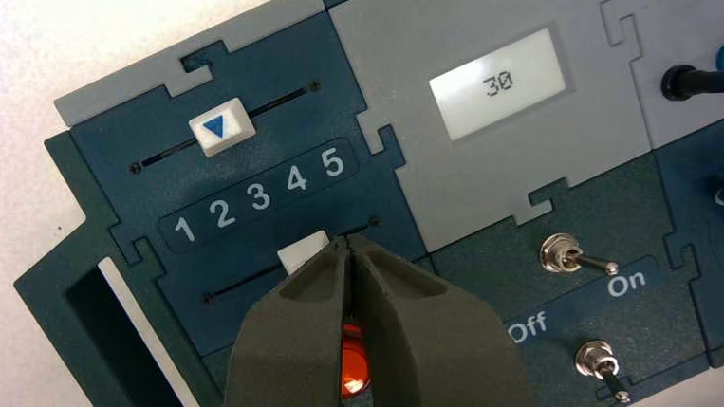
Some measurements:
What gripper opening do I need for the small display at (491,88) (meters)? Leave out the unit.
0.024
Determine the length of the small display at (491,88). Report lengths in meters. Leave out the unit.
0.049
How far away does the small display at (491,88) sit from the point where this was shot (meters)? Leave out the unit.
0.154
